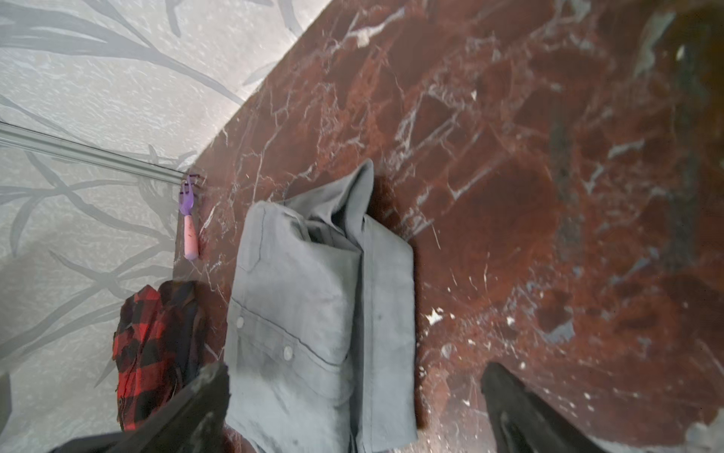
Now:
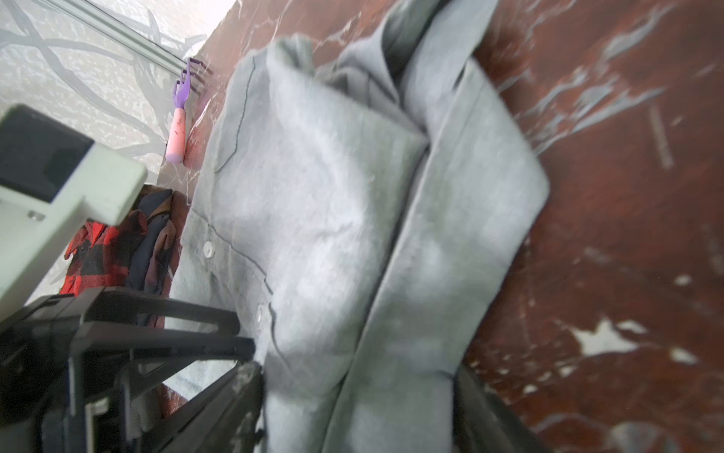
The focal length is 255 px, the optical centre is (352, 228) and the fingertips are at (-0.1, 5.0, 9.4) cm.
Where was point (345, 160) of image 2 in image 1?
[330, 272]
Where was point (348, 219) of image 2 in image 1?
[336, 293]
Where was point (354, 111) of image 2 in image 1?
[329, 251]
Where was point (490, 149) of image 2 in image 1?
[387, 248]
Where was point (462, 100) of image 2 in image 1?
[367, 238]
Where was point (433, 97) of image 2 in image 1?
[357, 233]
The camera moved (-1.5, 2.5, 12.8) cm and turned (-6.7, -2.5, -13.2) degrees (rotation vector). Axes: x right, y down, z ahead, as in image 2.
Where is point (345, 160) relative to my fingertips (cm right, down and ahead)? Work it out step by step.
In image 1: (330, 272)
Lens distortion: small, but non-square pixels can throw off triangulation
Depth by eye ≈ 8.4 cm
Right of the camera ≈ -0.2 cm
Down from the camera ≈ -2.1 cm
Offset = (right, down, depth) - fingertips = (-0.2, -2.1, 8.4) - (-0.1, 5.0, 9.4) = (-0.1, -7.1, -1.0) cm
Would the fingertips close on that exact spot? no
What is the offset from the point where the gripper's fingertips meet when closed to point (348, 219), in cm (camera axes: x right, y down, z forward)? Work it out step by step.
In image 1: (336, 293)
Lens distortion: small, but non-square pixels can throw off triangulation
Depth by eye ≈ 8.5 cm
Right of the camera = (x - centre x) * depth / focal length = (348 - 352) * 8.5 / 255 = -0.1 cm
Down from the camera = (y - centre y) * depth / focal length = (219 - 228) * 8.5 / 255 = -0.3 cm
Offset = (right, down, depth) - fingertips = (-0.1, -0.3, 8.5) - (-0.1, 5.0, 9.4) = (0.0, -5.3, -0.9) cm
Would the fingertips close on that exact spot? no
